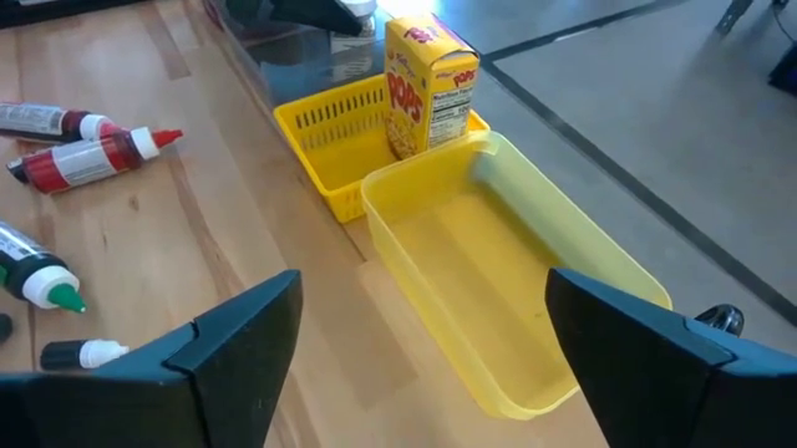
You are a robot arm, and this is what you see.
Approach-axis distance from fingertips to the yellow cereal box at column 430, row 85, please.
That'd be 0.201 metres.
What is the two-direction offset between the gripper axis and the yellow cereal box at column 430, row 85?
Shift 0.013 metres to the right and 0.045 metres up.
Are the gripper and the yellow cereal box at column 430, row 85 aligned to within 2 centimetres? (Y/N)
N
